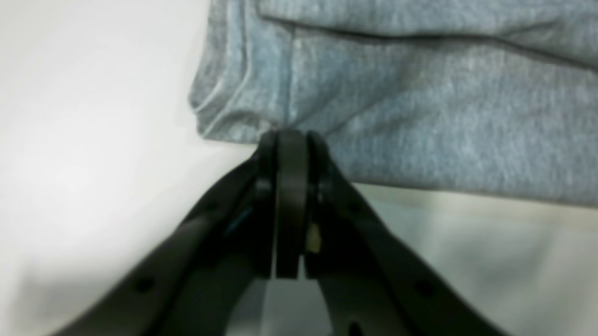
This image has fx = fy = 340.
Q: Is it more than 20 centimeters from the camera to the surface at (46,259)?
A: no
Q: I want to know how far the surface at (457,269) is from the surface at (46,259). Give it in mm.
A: 182 millimeters
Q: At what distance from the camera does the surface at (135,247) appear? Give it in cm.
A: 12.9 centimeters
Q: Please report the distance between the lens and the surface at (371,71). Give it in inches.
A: 5.4 inches
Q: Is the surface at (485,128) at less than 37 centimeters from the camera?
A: yes
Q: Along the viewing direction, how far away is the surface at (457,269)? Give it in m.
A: 0.176 meters
